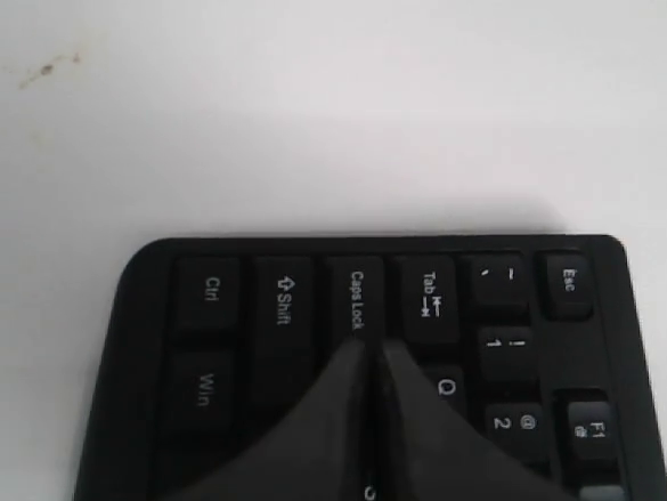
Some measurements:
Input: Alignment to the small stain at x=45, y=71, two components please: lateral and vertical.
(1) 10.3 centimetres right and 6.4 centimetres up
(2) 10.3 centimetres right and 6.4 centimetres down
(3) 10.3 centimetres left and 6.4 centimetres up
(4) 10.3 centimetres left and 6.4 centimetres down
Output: 3
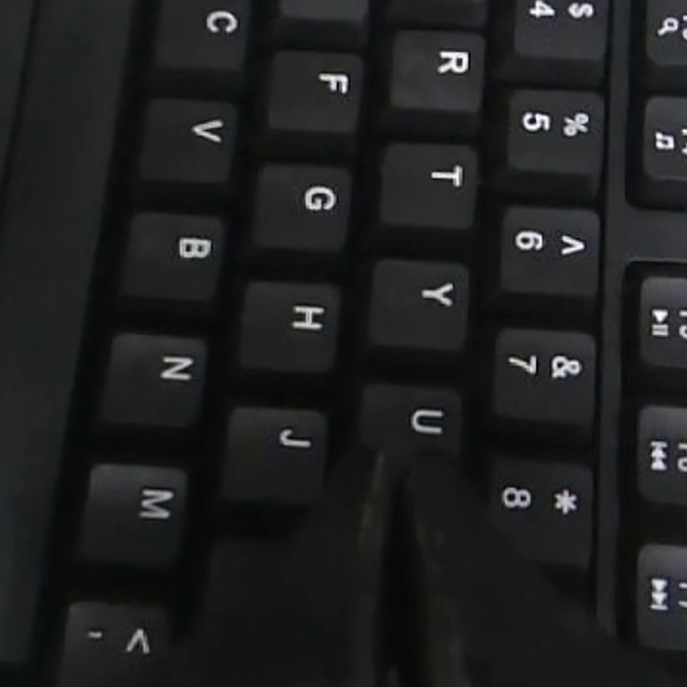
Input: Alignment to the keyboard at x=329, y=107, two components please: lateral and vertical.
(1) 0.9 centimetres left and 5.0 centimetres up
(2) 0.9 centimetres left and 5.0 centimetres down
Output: 1
